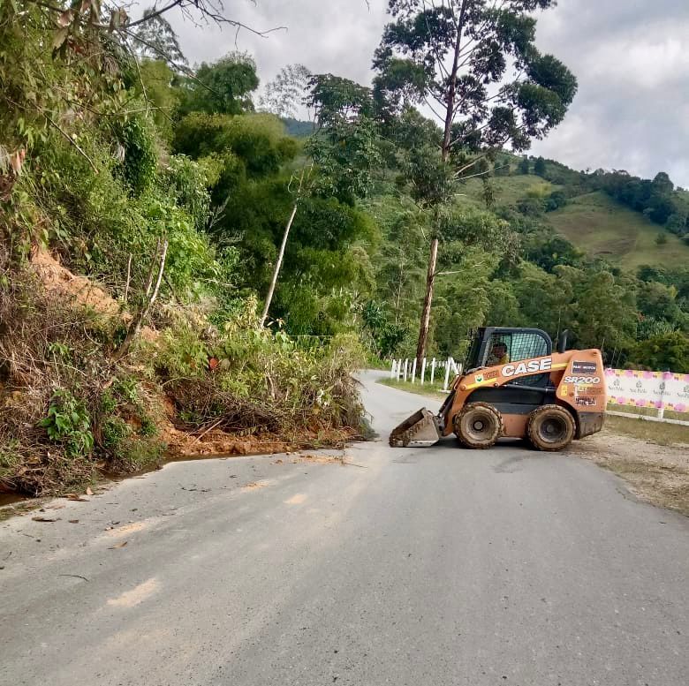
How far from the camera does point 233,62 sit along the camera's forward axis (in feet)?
65.4

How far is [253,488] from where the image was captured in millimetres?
7336

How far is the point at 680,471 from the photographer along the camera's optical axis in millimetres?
9688

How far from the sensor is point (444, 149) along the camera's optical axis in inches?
1076

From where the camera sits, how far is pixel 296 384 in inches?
432

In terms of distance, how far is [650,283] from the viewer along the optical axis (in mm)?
67688

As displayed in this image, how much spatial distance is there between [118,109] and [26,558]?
470cm

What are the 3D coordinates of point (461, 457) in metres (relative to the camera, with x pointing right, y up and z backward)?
(2.02, -1.98, -10.45)

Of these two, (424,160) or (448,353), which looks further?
(448,353)

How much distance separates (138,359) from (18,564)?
4.60 metres

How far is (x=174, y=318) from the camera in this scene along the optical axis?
34.2 feet

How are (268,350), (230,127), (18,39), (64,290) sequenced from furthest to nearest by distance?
(230,127) → (268,350) → (64,290) → (18,39)

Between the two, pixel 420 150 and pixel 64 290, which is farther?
pixel 420 150

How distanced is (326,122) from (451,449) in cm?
1337

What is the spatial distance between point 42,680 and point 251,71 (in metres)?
20.0

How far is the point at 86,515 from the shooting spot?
5.96 metres

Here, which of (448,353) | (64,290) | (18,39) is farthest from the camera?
(448,353)

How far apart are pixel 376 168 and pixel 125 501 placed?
1744cm

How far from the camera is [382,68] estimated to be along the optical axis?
26828 millimetres

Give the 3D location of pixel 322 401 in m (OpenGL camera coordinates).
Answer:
(-0.40, -1.08, -11.25)

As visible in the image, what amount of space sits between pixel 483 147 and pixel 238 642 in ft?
91.0

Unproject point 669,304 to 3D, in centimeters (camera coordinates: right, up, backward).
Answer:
(3396, 407, -6328)
